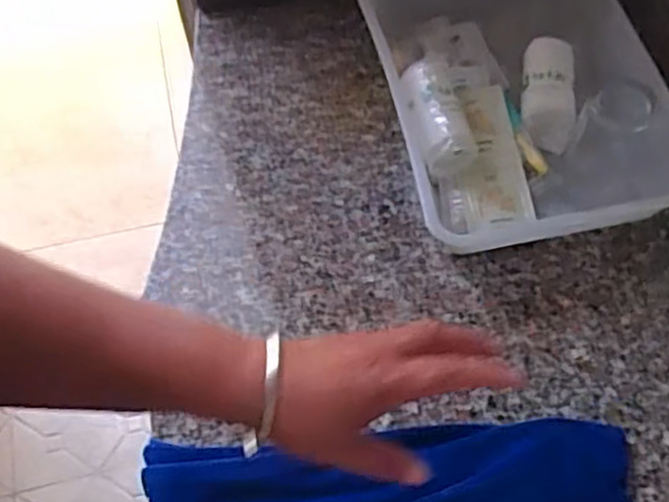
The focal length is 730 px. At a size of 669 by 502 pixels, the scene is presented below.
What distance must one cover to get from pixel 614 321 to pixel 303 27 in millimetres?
414

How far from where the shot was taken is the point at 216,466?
0.53 metres

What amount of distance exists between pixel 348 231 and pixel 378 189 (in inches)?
2.02

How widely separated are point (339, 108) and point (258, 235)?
6.16 inches

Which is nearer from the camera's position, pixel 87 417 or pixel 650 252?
pixel 650 252

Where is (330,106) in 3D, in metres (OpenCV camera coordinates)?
(-0.004, -0.137, 0.705)

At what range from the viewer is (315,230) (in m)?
0.64

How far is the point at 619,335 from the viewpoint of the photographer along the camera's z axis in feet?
1.90

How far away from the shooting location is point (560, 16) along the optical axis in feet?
2.33

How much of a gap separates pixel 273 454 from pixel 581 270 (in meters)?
0.29

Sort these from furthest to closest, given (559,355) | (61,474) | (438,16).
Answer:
(61,474), (438,16), (559,355)

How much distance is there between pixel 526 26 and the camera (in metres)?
0.73

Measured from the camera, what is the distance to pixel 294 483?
52.5cm

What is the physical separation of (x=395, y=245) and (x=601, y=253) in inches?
6.81

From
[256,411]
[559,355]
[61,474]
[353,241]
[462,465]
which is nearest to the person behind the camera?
[256,411]

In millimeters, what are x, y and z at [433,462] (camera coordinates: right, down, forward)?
(71, 154, 522)

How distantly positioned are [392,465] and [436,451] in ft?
0.47

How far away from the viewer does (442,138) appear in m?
0.62

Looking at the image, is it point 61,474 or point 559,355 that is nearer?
point 559,355

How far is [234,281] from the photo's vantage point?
0.61 metres

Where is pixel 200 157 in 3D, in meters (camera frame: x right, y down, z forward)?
(-0.124, -0.086, 0.682)

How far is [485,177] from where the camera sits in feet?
2.10
